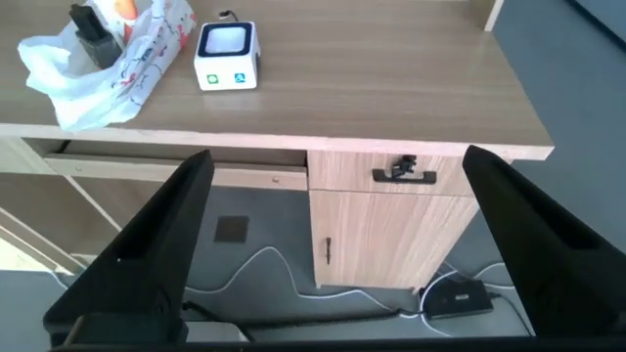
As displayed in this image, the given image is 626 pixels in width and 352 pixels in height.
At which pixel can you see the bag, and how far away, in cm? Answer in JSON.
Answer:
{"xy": [88, 83], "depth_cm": 43.9}

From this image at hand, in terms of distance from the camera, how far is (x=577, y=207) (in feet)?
3.720

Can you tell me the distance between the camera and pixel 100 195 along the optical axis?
30.22 inches

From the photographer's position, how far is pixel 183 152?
20.35 inches
